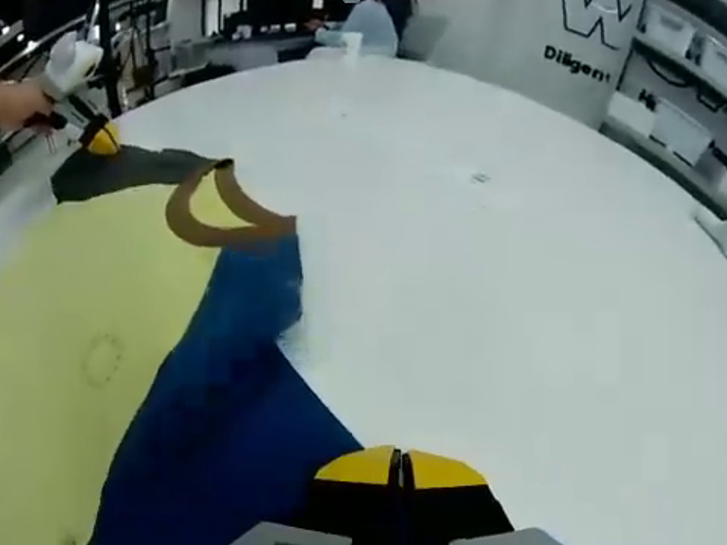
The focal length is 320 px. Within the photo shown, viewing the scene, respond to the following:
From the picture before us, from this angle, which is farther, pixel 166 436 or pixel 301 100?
pixel 301 100

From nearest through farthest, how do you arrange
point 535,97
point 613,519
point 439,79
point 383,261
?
point 613,519 → point 383,261 → point 439,79 → point 535,97

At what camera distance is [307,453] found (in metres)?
0.111

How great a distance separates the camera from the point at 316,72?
619 millimetres

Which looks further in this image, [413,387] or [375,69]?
[375,69]

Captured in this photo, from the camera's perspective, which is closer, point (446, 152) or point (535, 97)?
point (446, 152)

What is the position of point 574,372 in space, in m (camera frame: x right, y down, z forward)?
(0.117, 0.054, 0.145)

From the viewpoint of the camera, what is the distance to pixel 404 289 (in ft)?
0.596

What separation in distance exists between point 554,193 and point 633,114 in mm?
1600

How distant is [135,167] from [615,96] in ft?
6.318

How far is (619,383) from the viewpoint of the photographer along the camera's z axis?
13.9 centimetres

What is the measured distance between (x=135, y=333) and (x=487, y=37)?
2.621 meters

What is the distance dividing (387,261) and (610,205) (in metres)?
0.304

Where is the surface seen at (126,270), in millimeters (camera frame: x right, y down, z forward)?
(-164, -6, 178)

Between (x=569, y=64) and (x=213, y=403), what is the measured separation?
2.561 meters

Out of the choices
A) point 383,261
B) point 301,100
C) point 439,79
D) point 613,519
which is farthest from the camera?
point 439,79

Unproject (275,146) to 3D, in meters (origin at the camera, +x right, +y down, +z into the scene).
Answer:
(-0.093, -0.133, 0.311)

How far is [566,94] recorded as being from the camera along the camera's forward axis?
1686 millimetres

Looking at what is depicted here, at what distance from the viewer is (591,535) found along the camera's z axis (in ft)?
0.266

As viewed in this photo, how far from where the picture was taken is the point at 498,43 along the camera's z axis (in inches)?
69.95

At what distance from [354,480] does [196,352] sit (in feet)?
0.305

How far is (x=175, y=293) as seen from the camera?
16.6cm

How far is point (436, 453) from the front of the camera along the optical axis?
11.8 centimetres
